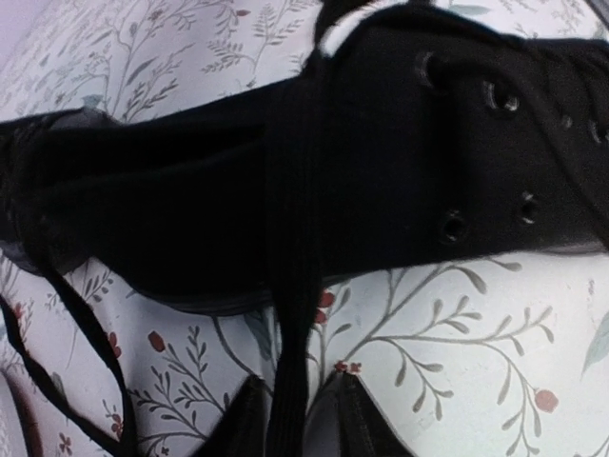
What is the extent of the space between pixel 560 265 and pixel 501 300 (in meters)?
0.028

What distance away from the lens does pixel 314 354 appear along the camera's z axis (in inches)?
4.03

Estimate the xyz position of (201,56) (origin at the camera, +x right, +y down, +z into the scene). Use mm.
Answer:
(-59, -99, 168)

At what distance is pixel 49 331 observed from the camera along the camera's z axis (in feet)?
0.433

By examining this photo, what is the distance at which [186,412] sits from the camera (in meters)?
0.104

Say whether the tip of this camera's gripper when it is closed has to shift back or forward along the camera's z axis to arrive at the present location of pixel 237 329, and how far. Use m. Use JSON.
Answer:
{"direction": "forward", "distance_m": 0.017}

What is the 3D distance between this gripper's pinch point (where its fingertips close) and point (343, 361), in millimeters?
16

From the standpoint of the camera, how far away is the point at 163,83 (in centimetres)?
16.8

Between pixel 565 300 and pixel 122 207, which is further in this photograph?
pixel 565 300

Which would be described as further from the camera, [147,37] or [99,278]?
[147,37]

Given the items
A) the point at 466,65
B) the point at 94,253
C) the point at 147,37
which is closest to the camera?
the point at 466,65

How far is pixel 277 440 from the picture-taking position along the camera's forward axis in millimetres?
60

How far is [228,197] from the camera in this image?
0.064m

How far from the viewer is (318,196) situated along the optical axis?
0.061 m

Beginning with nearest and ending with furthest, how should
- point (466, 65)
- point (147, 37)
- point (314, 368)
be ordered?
point (466, 65)
point (314, 368)
point (147, 37)

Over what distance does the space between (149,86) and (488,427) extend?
234 mm

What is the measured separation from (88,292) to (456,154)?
0.530ft

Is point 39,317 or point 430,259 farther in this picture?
point 39,317

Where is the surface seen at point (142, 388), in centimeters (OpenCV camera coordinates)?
(-6.6, 6.8, 11.1)

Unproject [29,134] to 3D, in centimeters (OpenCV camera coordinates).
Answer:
(-13.7, -4.5, 11.9)

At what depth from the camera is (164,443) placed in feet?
0.333

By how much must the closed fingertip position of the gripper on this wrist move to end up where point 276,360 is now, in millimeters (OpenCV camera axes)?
(-9, -5, 10)

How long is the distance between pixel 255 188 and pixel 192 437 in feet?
0.331

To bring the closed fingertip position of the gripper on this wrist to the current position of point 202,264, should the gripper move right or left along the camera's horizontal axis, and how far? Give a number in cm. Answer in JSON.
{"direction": "left", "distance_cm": 2.4}

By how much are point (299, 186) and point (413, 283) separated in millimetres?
63

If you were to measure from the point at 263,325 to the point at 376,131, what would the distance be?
0.259 feet

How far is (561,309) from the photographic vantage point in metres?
0.085
